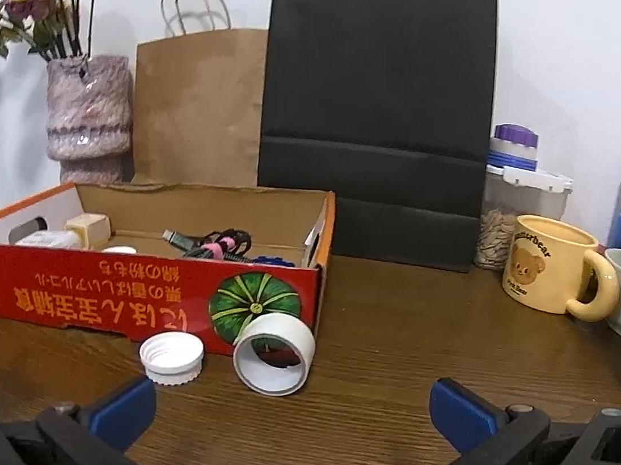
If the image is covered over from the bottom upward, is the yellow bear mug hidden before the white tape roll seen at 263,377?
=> No
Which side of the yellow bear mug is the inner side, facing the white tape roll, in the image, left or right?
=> Left
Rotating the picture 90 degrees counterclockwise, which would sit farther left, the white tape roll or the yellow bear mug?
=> The yellow bear mug
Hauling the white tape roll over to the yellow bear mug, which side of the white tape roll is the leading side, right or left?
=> Right
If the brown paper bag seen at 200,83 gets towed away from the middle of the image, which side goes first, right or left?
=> Left
